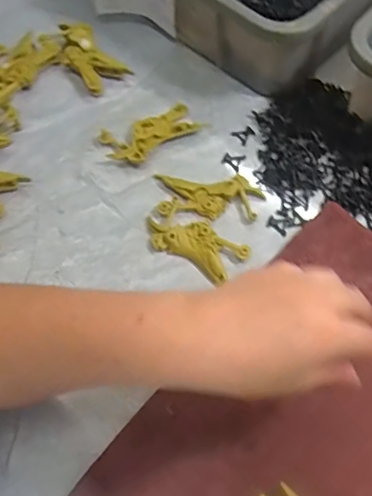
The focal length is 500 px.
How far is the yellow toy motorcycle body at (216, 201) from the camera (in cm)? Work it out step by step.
Opposite edges: (155, 208), (255, 212)
Actual size ≈ 9.5 cm
Size in pixels = √((255 − 155)² + (212 − 208)²) = 100 px
Depth = focal length × actual size / size in pixels = 500 × 9.5 / 100 = 47.5 cm
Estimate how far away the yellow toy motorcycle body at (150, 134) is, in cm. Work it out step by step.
Opposite edges: (108, 156), (200, 124)
Actual size ≈ 9.9 cm
Size in pixels = √((200 − 108)² + (156 − 124)²) = 97 px
Depth = focal length × actual size / size in pixels = 500 × 9.9 / 97 = 51.0 cm
